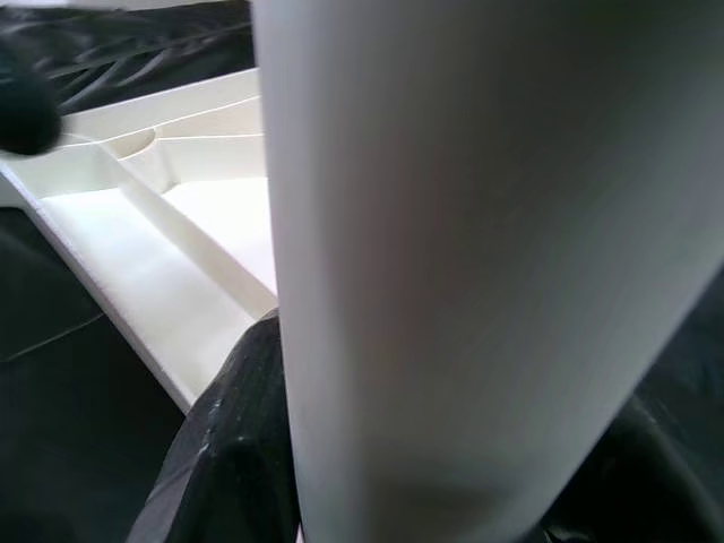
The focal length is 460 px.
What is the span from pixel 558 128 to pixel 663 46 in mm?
10

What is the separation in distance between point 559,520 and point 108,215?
0.843ft

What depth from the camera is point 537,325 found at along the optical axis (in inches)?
2.05

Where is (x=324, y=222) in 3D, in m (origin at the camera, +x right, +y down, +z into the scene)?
(-0.004, -0.005, 0.054)

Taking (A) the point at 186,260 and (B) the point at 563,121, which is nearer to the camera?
(B) the point at 563,121

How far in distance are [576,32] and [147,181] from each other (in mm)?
271

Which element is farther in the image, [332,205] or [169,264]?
[169,264]

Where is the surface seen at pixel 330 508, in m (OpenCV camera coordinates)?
(-0.004, 0.033, 0.061)

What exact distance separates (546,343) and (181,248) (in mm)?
211

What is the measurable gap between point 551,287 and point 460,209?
1.4 centimetres

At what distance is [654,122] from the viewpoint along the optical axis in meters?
0.042

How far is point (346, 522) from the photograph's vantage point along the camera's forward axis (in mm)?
61

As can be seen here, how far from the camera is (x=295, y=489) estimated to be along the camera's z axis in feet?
0.210

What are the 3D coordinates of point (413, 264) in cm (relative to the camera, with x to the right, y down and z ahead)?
(0.6, 0.0, 5.0)

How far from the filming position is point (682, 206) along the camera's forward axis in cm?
4.7

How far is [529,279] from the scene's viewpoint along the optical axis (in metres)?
0.049

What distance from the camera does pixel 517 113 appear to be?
4.2cm

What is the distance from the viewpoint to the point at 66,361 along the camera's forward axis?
0.185m

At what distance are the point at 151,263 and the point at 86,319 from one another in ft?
0.127

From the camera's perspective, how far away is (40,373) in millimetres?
180
